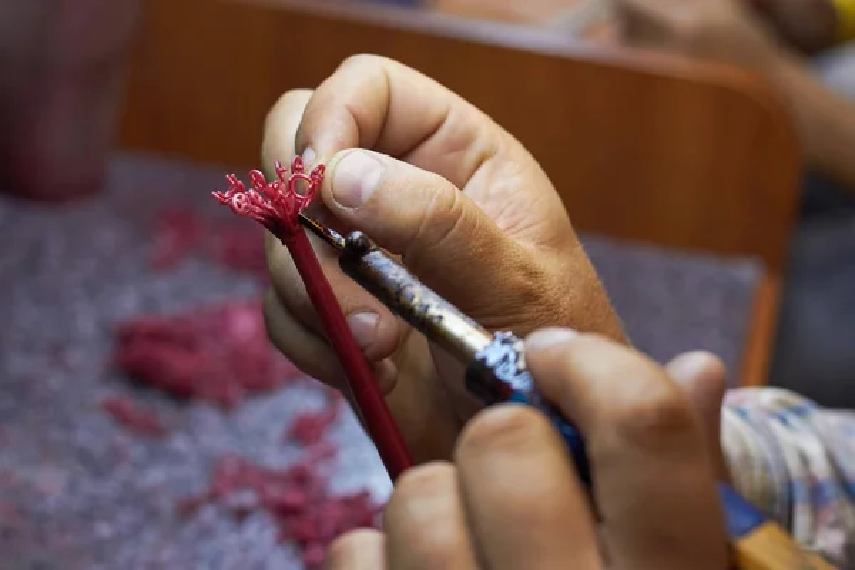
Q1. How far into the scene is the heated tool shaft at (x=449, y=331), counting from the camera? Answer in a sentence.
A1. In this image, the depth of the heated tool shaft at (x=449, y=331) is roughly 18.2 inches.

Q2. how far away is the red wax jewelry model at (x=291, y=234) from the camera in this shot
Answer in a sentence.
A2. The red wax jewelry model at (x=291, y=234) appears at a camera distance of 19.2 inches.

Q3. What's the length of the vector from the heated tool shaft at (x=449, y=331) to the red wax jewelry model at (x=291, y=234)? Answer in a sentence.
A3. Taking depth into account, the heated tool shaft at (x=449, y=331) and the red wax jewelry model at (x=291, y=234) are 2.4 inches apart.

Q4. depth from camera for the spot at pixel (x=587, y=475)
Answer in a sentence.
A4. Relative to the camera, the spot at pixel (x=587, y=475) sits at a depth of 17.1 inches.

